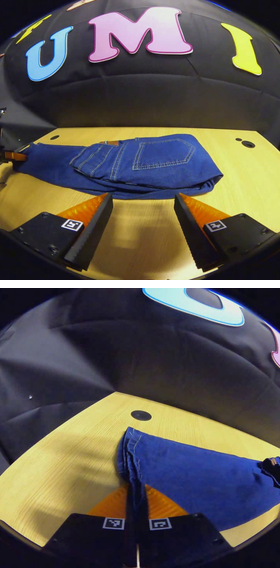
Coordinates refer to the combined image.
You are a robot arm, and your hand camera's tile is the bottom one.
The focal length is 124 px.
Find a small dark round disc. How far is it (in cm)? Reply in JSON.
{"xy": [141, 414], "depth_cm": 32.5}
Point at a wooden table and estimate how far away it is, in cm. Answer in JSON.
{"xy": [57, 466], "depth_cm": 15.1}
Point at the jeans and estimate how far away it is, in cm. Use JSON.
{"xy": [201, 474], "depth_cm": 17.8}
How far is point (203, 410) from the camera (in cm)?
35.7
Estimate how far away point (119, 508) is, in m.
0.082
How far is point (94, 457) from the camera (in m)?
0.183
